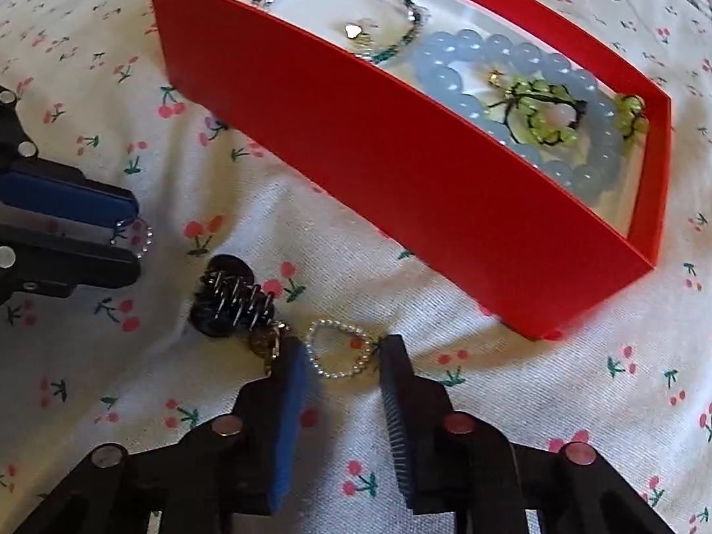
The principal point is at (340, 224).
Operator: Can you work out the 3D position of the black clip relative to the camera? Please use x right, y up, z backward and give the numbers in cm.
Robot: (-3.1, -1.6, -10.9)
